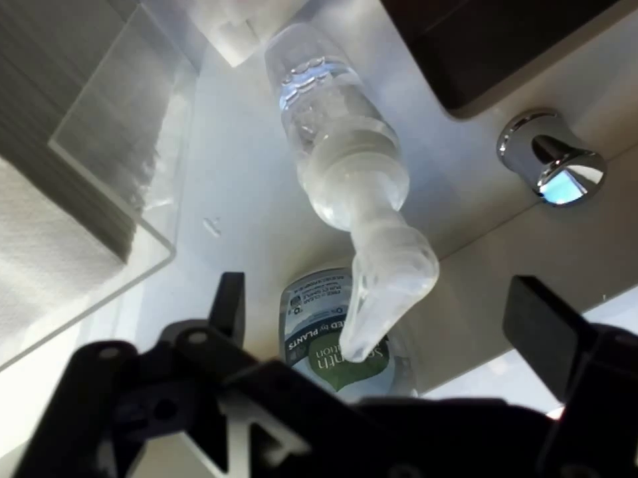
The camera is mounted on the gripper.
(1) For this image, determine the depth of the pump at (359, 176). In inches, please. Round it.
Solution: 7 inches
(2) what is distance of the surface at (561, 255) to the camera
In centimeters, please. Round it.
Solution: 35 centimeters
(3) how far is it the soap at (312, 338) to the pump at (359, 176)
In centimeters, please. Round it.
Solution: 18 centimeters
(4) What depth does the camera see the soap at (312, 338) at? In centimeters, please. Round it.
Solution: 33 centimeters
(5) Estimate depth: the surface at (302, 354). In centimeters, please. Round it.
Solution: 33 centimeters
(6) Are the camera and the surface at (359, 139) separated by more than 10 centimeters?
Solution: yes
